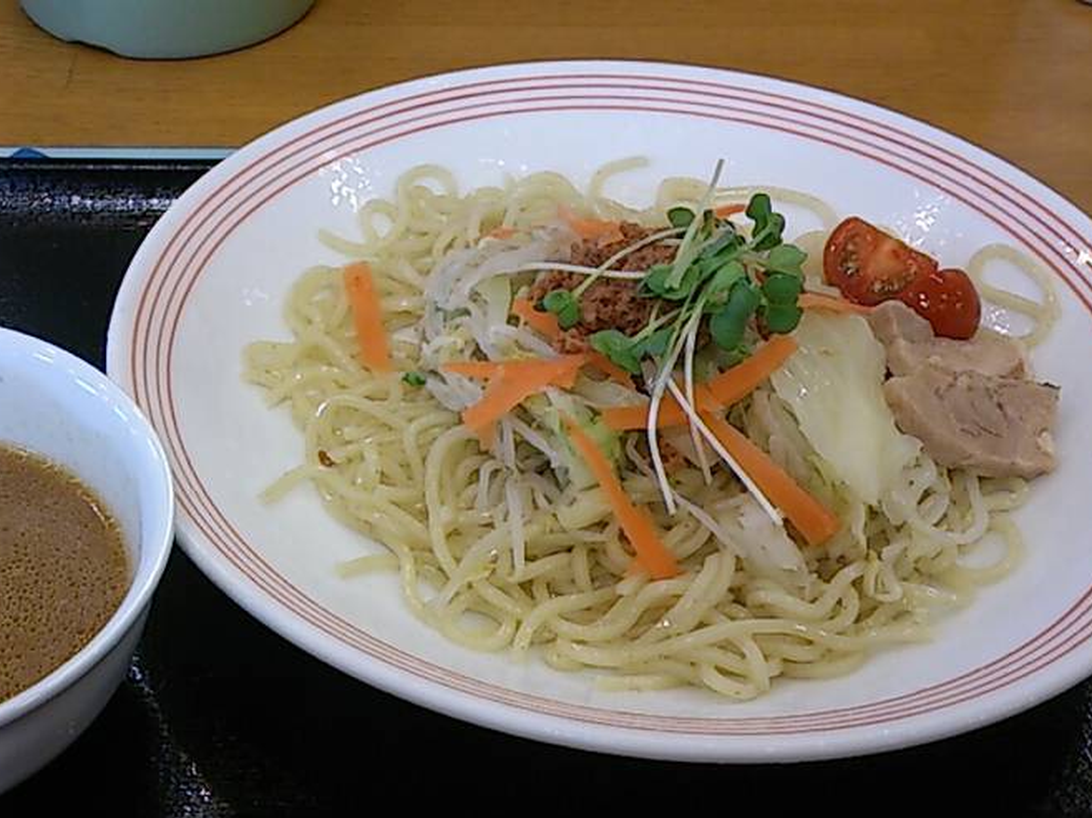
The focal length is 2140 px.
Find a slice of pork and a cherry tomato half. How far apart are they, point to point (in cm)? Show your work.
Slice of pork: pixel (978, 418), depth ≈ 53.3 cm
Cherry tomato half: pixel (870, 262), depth ≈ 56.1 cm
Difference across the image ≈ 4.6 cm
Depth difference = 56.1 - 53.3 = 2.8 cm
Total distance = √(difference across the image² + depth difference²) = √(4.6² + 2.8²) = 5.4 cm
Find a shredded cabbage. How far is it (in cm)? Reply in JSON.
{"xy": [845, 405], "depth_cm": 51.6}
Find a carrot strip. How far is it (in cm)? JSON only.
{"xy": [709, 389], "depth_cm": 51.5}
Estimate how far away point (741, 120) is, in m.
0.622
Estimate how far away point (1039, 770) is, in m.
0.474
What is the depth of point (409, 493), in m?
0.541
